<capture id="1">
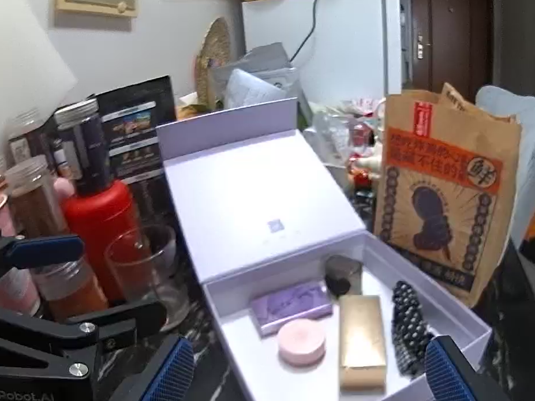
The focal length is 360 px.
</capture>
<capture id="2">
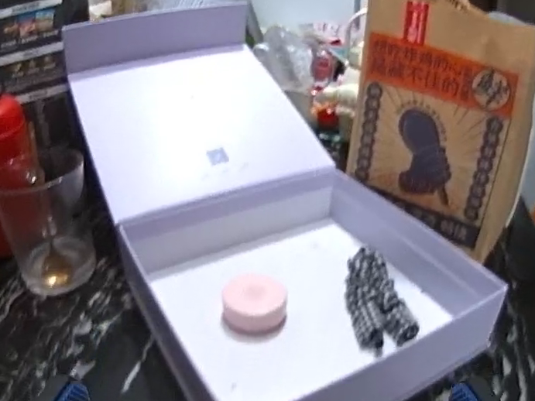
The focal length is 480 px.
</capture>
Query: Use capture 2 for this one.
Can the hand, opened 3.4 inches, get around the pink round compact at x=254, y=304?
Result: Yes
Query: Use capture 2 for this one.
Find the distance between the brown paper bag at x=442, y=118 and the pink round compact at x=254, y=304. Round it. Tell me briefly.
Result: Roughly 9 inches.
